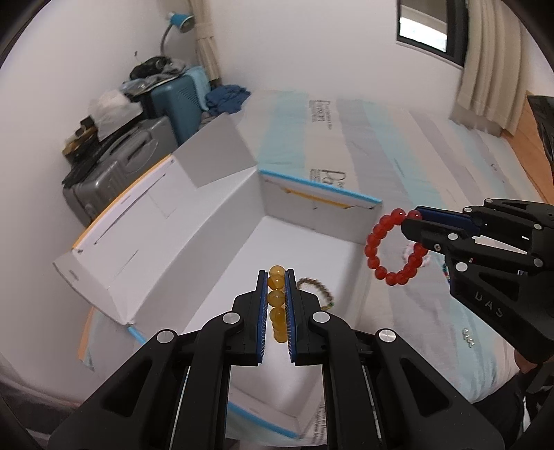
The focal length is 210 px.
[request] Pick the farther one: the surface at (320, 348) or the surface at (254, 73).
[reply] The surface at (254, 73)
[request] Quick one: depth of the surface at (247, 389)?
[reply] 23.9 centimetres
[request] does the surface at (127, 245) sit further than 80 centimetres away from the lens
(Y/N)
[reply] N
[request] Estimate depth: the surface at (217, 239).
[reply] 33.5 centimetres
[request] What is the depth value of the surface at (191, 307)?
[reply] 31.1 centimetres
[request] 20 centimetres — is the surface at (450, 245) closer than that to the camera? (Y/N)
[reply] Y
